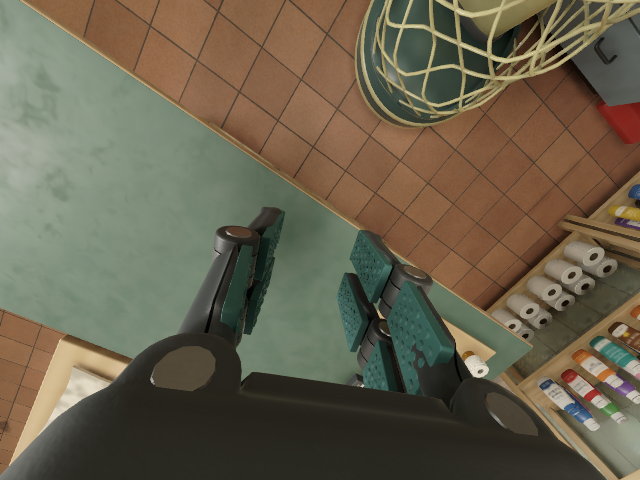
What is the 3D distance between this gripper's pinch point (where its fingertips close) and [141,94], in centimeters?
36.2

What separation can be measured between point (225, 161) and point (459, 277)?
154.2 cm

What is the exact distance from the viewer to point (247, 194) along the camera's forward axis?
14.20 inches

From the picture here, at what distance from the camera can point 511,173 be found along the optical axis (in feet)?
4.024

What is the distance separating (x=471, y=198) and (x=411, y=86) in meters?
0.721

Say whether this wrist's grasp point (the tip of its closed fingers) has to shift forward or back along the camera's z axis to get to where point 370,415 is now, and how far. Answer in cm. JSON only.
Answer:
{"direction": "back", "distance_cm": 9.4}

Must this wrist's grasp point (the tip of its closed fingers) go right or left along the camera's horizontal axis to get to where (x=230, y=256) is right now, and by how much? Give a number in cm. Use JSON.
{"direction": "left", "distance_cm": 2.3}

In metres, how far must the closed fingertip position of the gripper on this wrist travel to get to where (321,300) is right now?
0.326

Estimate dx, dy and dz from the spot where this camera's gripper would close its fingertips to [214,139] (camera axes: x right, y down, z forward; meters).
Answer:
(-0.148, -0.161, 0.202)

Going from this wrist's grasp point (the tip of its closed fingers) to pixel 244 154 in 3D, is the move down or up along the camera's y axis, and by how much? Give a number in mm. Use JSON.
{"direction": "up", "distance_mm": 143}

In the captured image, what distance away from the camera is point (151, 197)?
0.355 metres

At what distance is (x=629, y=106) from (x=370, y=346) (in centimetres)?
184.5

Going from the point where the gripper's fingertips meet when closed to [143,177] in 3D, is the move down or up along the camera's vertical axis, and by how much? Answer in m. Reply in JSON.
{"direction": "up", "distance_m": 0.111}

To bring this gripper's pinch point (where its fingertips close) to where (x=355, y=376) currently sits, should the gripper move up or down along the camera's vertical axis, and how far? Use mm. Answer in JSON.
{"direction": "down", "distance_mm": 281}

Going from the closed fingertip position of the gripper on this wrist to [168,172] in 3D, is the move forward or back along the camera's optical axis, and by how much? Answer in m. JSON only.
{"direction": "forward", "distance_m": 0.215}

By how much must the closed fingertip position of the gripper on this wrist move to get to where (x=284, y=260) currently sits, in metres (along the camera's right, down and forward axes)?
(-0.059, 0.019, 0.277)

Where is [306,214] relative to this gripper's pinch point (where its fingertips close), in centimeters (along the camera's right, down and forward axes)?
(-1.8, -5.9, 24.9)

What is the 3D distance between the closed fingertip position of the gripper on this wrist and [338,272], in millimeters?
296

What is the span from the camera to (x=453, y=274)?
4.710 feet

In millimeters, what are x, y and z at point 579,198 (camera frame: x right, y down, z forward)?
(1463, -234, 1297)
